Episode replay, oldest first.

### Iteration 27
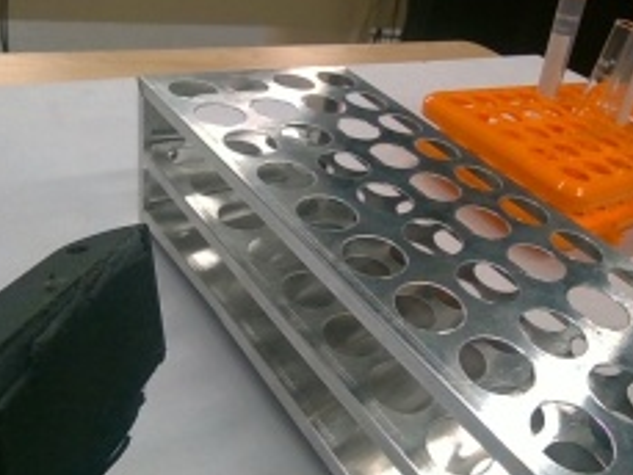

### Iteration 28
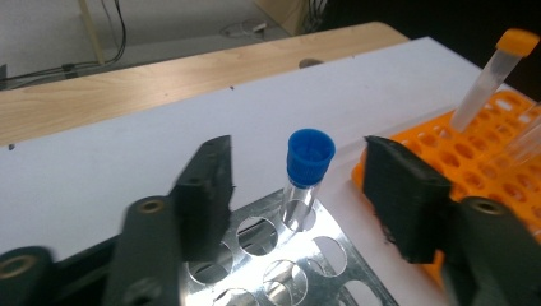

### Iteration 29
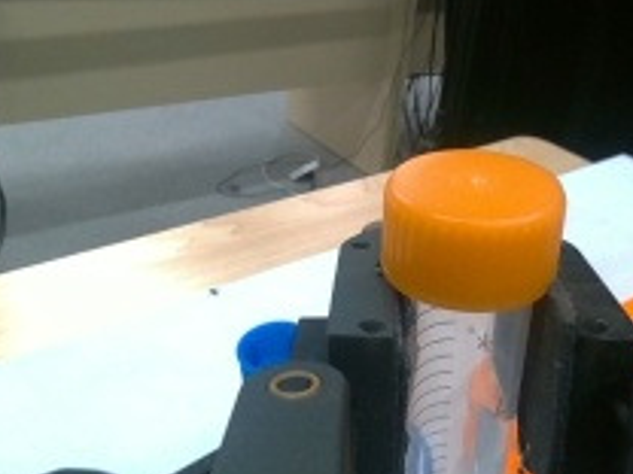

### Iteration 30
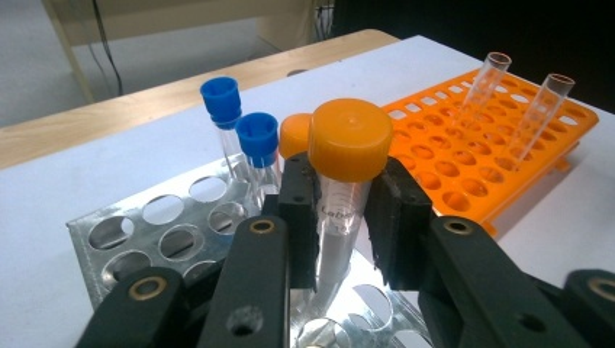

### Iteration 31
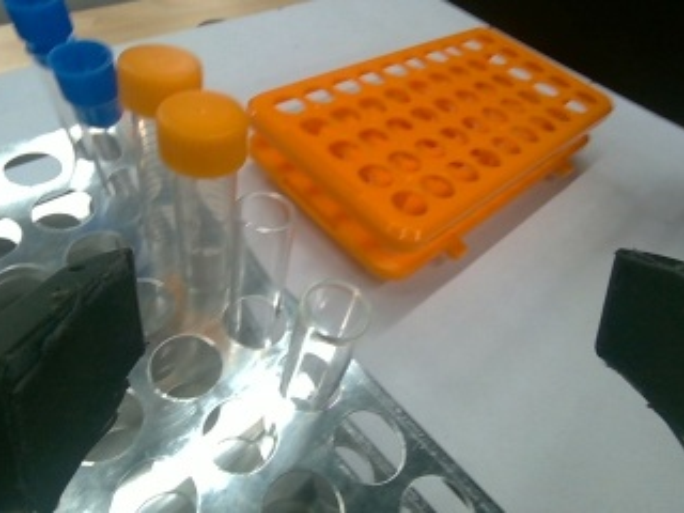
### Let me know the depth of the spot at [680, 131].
17.2 in

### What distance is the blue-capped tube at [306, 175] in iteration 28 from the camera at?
3.8 in

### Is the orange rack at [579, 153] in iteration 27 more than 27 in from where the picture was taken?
nope

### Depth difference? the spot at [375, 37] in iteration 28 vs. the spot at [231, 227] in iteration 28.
14.9 in

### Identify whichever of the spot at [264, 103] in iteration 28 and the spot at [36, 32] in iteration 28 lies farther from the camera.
the spot at [36, 32] in iteration 28

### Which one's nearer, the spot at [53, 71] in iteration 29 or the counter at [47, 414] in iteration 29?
the counter at [47, 414] in iteration 29

